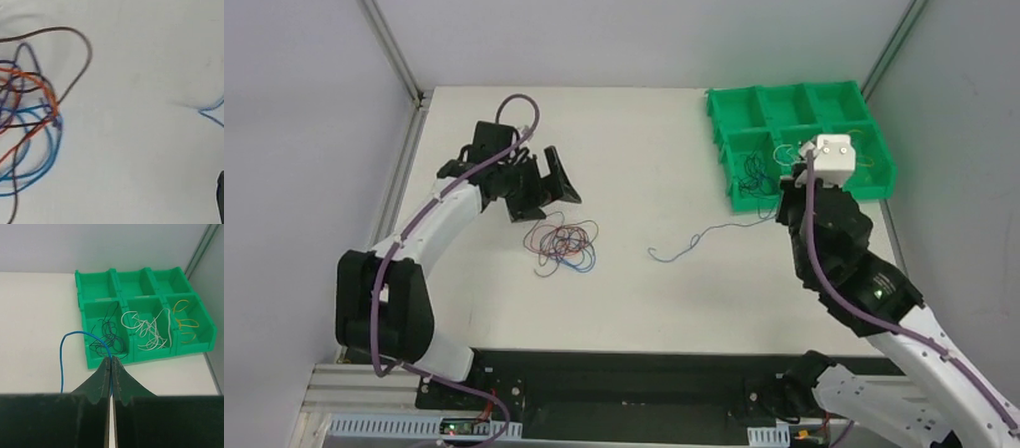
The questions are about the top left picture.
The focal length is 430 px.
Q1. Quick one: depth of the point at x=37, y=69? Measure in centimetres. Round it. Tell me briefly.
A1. The point at x=37, y=69 lies at roughly 26 cm from the camera.

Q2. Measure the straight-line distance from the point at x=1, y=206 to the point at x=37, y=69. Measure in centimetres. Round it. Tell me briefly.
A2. The point at x=37, y=69 lies at a distance from the point at x=1, y=206 of about 9 cm.

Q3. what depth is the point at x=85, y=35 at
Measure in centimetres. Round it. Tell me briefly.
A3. The point at x=85, y=35 has a depth from the camera of 27 cm.

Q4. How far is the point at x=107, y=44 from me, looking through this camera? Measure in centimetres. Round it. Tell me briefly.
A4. The range from the camera to the point at x=107, y=44 is 29 cm.

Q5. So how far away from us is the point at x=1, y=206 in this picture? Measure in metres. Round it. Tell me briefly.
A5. The camera sees the point at x=1, y=206 at a depth of 0.28 m.

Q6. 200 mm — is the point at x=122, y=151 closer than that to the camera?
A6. no

